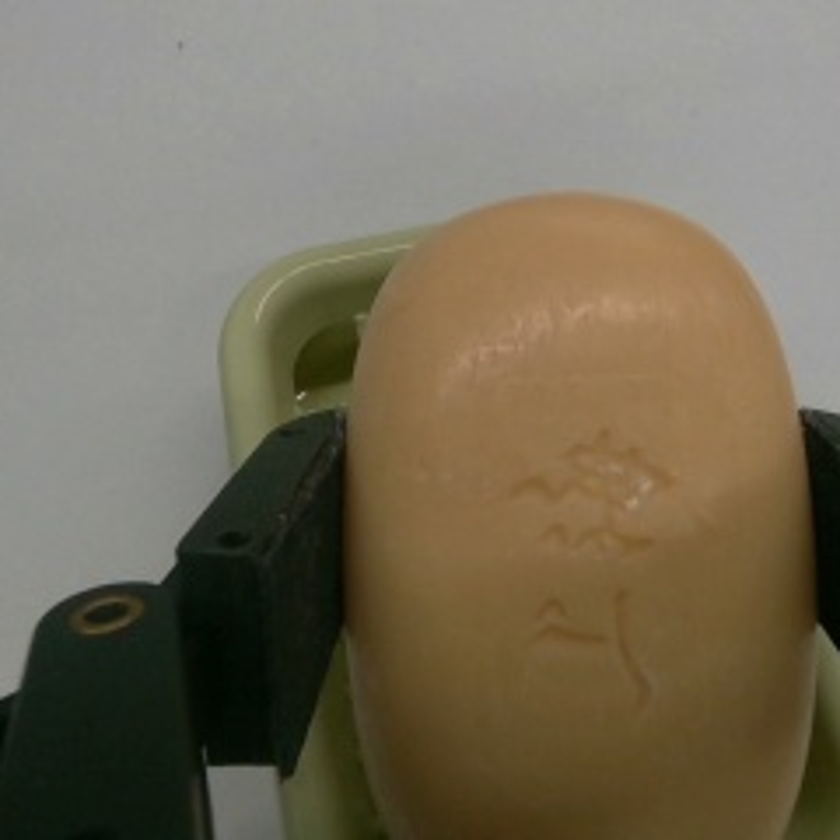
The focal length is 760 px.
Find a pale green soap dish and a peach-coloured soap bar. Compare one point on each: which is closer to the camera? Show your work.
Pale green soap dish: pixel (288, 341), depth ≈ 13.5 cm
Peach-coloured soap bar: pixel (579, 554), depth ≈ 7.6 cm
Compare the depths: 7.6 < 13.5
Answer: peach-coloured soap bar
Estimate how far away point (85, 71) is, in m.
0.192
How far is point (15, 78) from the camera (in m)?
0.190
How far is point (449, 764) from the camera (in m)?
0.077
